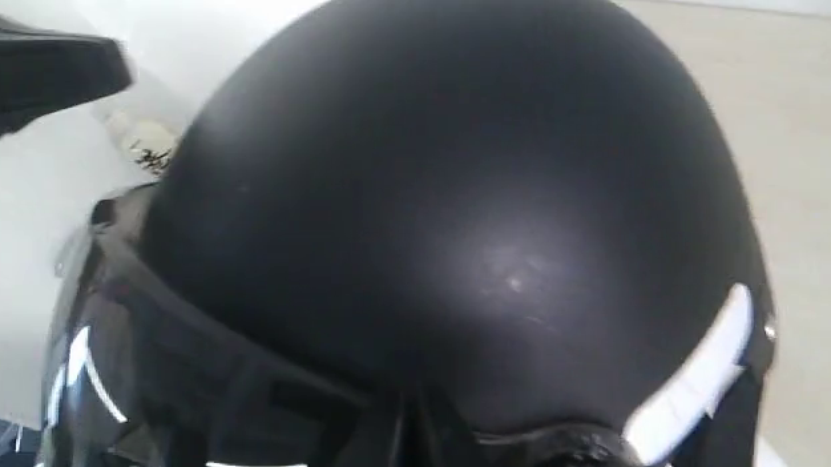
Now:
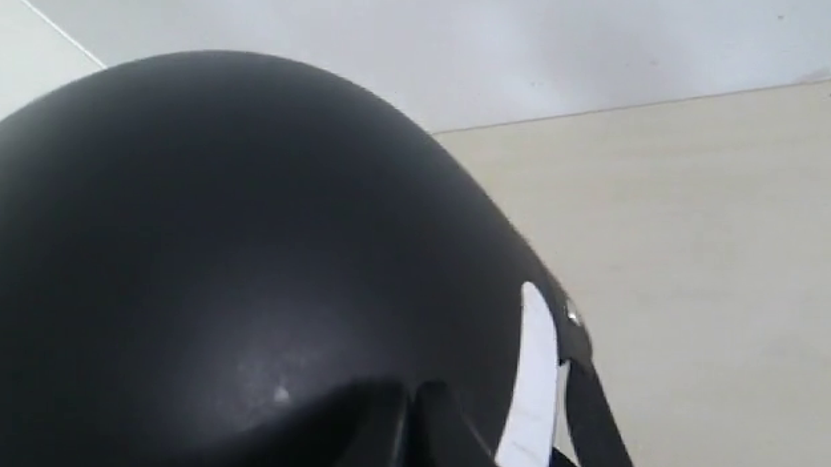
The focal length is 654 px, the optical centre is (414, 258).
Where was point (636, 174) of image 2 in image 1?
[811, 114]
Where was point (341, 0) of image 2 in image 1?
out of view
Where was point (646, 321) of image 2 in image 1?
[774, 264]
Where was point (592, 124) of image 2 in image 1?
[782, 47]
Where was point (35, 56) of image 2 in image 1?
out of view
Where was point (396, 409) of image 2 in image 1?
on the gripper
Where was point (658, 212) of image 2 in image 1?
[822, 160]
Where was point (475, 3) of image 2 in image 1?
out of view
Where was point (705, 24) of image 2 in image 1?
out of view
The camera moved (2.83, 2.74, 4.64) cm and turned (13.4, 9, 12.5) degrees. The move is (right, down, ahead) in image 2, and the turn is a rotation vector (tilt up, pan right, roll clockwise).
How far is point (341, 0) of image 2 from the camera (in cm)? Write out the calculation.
Match in image 1: out of view, so can't triangulate
Estimated depth ≈ 60.7 cm
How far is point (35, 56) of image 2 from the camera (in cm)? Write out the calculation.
Match in image 1: out of view, so can't triangulate
Estimated depth ≈ 72.5 cm
